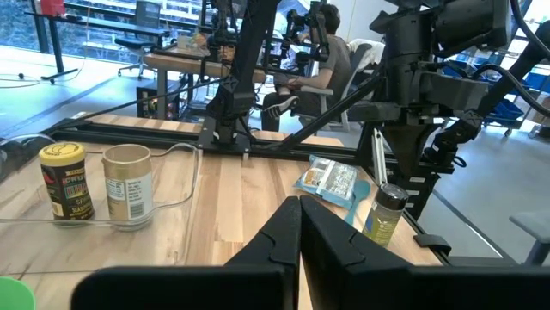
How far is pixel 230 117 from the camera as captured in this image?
636mm

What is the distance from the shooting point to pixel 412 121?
349mm

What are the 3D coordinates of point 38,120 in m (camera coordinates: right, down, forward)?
(-2.197, -0.338, 2.534)

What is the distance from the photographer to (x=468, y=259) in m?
1.739

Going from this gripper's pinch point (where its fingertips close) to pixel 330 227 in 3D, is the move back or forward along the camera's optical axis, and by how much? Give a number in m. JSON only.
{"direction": "back", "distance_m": 0.032}

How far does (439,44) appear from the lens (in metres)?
0.332

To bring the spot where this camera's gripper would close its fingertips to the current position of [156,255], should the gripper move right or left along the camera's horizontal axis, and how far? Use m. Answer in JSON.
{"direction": "left", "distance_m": 0.172}

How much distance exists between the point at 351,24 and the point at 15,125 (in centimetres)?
373.6

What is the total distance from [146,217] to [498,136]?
567.6cm

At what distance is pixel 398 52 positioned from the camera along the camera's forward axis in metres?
0.350

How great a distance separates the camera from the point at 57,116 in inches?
104.52

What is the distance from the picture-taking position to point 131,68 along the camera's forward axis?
3.970 m

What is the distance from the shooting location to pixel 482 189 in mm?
2696

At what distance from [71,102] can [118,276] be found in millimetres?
3792

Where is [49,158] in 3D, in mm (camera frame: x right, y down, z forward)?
(-285, 0, 346)

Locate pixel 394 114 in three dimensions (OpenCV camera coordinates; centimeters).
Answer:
(13.6, -4.9, 32.0)

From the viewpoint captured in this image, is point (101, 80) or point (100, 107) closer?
point (100, 107)

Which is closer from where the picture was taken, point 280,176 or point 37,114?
point 280,176

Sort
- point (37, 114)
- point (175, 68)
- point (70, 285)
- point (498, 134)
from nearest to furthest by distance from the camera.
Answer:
point (70, 285), point (175, 68), point (37, 114), point (498, 134)

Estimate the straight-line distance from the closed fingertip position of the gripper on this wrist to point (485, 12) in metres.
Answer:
0.322

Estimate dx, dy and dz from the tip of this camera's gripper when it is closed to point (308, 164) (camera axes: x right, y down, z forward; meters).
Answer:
(0.071, -0.003, 0.593)

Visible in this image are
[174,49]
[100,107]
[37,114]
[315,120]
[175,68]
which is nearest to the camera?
[315,120]

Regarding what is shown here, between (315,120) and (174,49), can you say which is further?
(174,49)

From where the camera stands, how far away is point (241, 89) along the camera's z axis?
1.969ft

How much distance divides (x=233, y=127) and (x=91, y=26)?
4.051 m

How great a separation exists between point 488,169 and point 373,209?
11.789ft

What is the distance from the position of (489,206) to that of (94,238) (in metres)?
2.948
